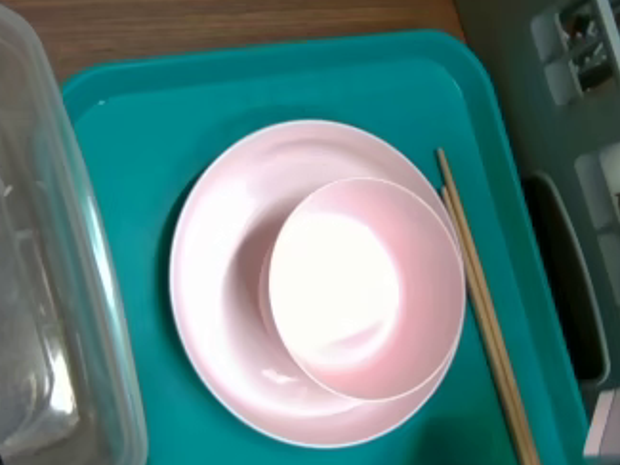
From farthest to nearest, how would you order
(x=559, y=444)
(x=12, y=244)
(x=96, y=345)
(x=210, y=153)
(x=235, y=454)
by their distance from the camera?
(x=559, y=444) > (x=210, y=153) > (x=235, y=454) > (x=12, y=244) > (x=96, y=345)

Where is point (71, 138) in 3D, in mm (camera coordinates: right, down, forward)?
(-88, -35, 229)

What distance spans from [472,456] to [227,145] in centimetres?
25.0

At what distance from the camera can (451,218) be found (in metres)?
0.417

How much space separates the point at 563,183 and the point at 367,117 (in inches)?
5.53

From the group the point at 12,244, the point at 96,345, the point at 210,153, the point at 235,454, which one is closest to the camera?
the point at 96,345

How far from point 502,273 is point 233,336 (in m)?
0.202

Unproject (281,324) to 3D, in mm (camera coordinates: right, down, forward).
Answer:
(-15, 47, 315)

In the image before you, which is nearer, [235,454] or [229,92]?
[235,454]

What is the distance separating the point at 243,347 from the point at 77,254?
0.429 feet

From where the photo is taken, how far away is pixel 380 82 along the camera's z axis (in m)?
0.416

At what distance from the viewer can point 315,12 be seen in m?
0.412

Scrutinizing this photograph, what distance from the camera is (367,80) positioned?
1.352ft

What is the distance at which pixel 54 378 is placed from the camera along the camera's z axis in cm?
30.0

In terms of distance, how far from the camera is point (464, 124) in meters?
0.439

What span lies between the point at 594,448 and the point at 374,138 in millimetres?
208

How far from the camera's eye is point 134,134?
34.4 cm

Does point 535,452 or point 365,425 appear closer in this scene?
point 365,425

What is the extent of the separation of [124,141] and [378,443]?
0.750ft

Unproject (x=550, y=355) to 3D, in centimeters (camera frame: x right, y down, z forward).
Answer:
(16.8, 8.6, 42.8)

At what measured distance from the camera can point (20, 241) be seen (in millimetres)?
306

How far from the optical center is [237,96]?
0.373 m

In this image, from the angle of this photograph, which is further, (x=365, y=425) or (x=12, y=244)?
(x=365, y=425)
